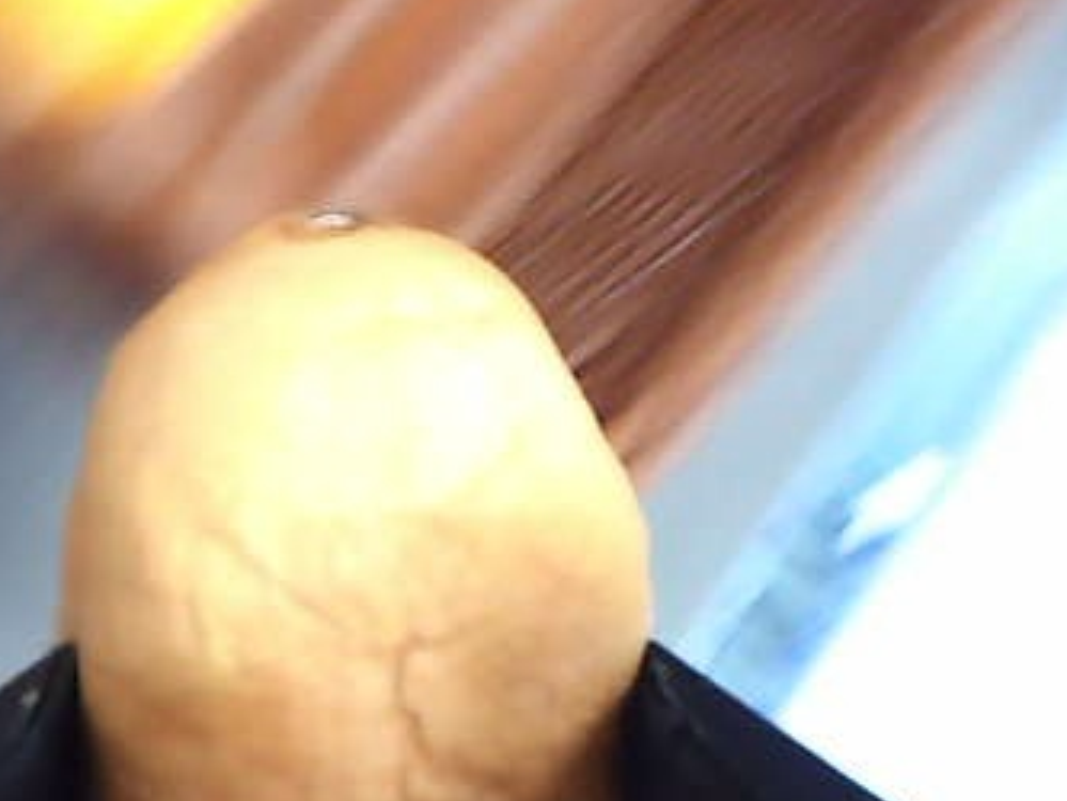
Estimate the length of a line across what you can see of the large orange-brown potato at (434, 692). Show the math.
Physical size ≈ 4.4 cm
Endpoints: (84, 692), (623, 692)
Size in pixels = 623 - 84 = 539 px
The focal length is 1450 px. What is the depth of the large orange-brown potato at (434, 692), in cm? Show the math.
Distance = focal length × physical size / size in pixels = 1450 × 4.4 / 539 = 11.8 cm
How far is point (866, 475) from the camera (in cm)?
41.9
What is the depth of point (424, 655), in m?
0.109
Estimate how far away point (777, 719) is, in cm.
39.0
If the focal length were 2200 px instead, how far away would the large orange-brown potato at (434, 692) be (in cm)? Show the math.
Distance = focal length × physical size / size in pixels = 2200 × 4.4 / 539 = 18.0 cm
